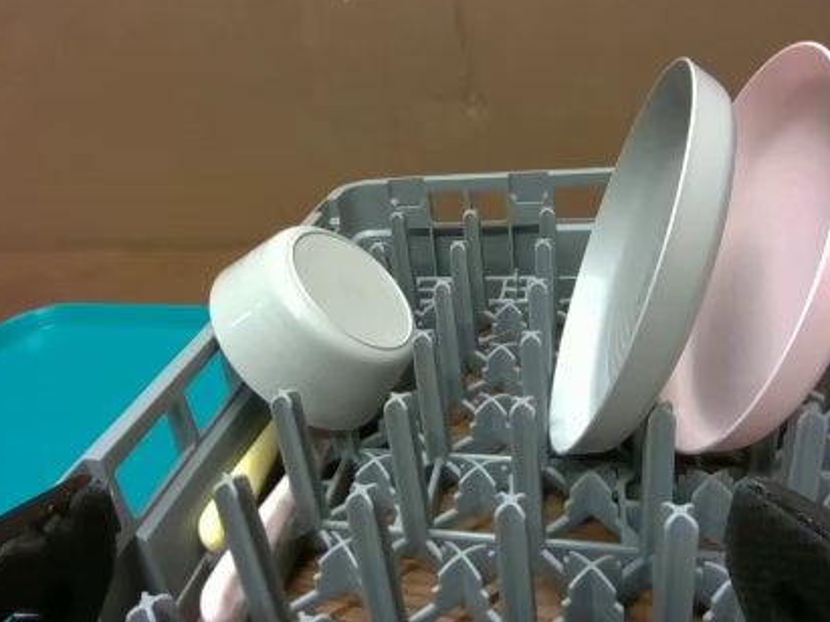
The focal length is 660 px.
How far forward until the jaws are level with the white cup located at (312, 314)?
Answer:
Roughly 0.206 m.
Must the jaws be moved left so they line up with the white cup located at (312, 314)? Reply YES or NO.
Answer:
YES
